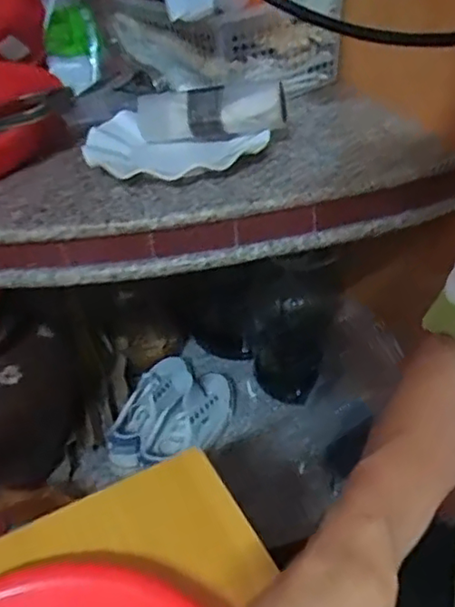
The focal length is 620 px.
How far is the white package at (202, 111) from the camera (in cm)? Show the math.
Edges: (137, 123), (285, 105)
Actual size ≈ 15.2 cm
Apparent size = √((285 - 137)² + (123 - 105)²) = 149 px
Depth = focal length · actual size / apparent size = 620 · 15.2 / 149 = 63.2 cm
